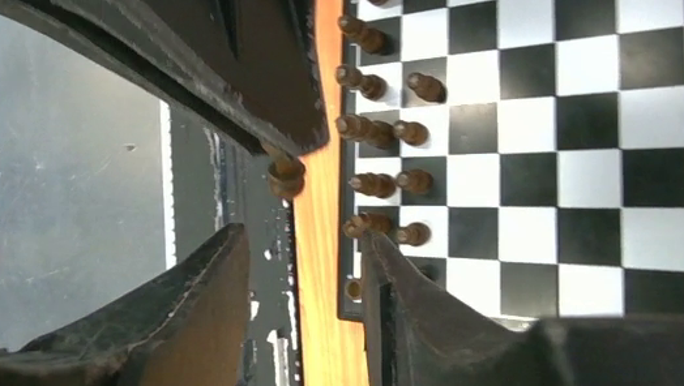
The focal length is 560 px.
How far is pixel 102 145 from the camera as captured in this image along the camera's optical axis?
0.53 meters

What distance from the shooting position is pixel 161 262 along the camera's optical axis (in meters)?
0.49

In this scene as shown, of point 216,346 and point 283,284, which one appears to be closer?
point 216,346

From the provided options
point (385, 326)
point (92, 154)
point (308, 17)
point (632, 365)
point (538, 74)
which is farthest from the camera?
point (92, 154)

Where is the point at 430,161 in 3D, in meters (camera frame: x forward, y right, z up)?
(0.356, 0.055, 0.020)

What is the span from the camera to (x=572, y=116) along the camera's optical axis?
1.035ft

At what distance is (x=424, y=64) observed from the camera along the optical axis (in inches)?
14.19

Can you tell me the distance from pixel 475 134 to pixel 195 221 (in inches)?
9.77

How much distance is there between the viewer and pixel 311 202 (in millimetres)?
417

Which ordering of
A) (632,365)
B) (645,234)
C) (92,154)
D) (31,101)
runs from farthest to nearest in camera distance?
1. (31,101)
2. (92,154)
3. (645,234)
4. (632,365)

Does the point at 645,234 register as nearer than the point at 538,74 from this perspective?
Yes

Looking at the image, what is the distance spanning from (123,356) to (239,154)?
0.40 metres

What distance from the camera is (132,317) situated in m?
0.09

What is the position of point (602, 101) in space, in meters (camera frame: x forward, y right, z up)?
(0.308, 0.142, 0.050)

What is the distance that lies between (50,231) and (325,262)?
328mm

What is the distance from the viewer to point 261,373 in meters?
0.43

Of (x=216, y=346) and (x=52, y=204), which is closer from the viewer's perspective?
(x=216, y=346)

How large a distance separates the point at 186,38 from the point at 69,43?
0.114 ft

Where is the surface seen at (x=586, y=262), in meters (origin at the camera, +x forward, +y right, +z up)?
(0.310, 0.133, -0.038)

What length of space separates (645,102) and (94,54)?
27.7 centimetres

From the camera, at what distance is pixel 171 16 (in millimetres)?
108

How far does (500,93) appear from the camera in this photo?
336 mm

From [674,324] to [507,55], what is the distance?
32.3cm
